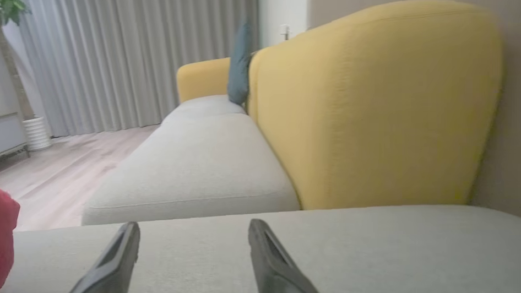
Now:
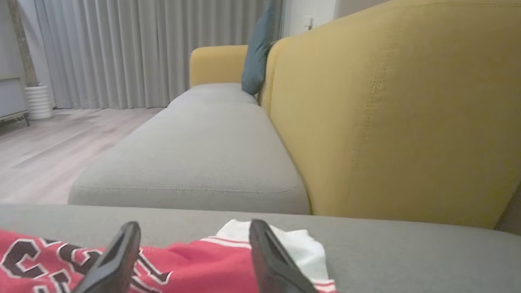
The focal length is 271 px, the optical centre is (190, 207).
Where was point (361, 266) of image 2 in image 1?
[336, 247]
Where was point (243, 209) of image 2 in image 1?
[240, 212]
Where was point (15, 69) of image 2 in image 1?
[11, 105]
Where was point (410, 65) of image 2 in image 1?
[364, 74]
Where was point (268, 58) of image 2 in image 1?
[250, 69]
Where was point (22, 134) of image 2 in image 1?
[24, 166]
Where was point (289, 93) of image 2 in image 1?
[271, 101]
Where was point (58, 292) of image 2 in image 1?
hidden
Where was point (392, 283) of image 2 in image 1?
[362, 257]
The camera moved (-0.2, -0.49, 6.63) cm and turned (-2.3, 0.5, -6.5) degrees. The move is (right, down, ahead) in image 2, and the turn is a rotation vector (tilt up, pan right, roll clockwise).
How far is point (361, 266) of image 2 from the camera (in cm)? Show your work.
Same point in image 1: (336, 247)
Lens distortion: small
With the camera's turn undone = (336, 247) rotated by (2.3, -0.5, 6.5) degrees = (327, 252)
Parallax in x = 327 - 361 = -34 px
Pixels from centre = 327 - 190 = 137 px
Depth = (focal length * move right - pixels from centre * move ahead) / parallax = (271 * (-0.2) - 137 * 6.63) / (-34) = (-54.2 - 908.31) / (-34) = -962.51 / (-34) = 28.3 cm
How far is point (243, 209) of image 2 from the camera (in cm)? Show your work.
Same point in image 1: (240, 212)
Lens distortion: small
With the camera's turn undone = (240, 212) rotated by (2.3, -0.5, 6.5) degrees = (237, 207)
Parallax in x = 237 - 243 = -6 px, too small to triangulate
Depth by eye: about 56.5 cm
